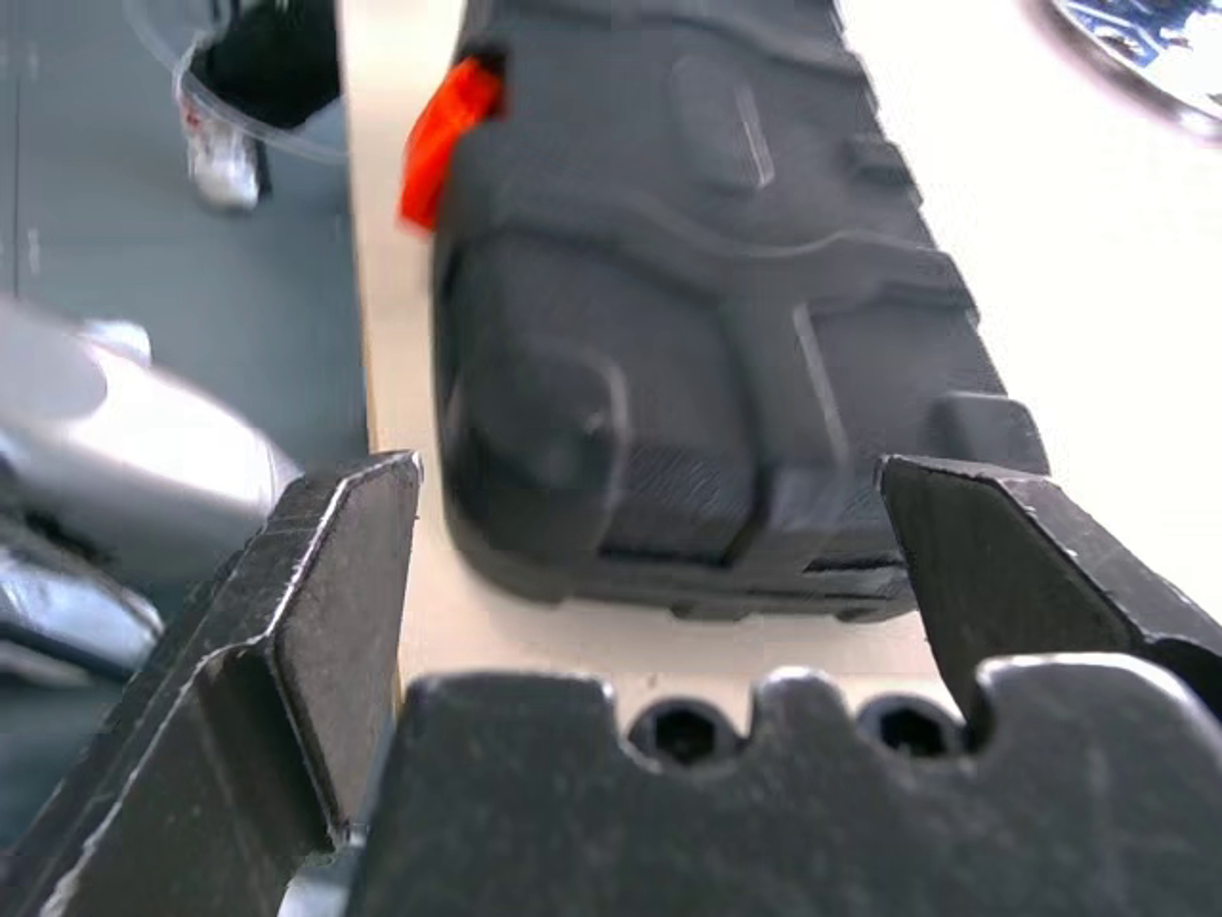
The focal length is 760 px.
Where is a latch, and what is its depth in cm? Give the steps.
Position in the image: (443, 138)
Edge pixels: (401, 219), (483, 65)
Apparent size = √((483 − 401)² + (219 − 65)²) = 174 px
True size ≈ 5.1 cm
Distance = focal length × true size ÷ apparent size = 760 × 5.1 ÷ 174 = 22.3 cm
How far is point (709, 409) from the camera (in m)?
0.176
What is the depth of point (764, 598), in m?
0.195
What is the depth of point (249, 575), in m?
0.065
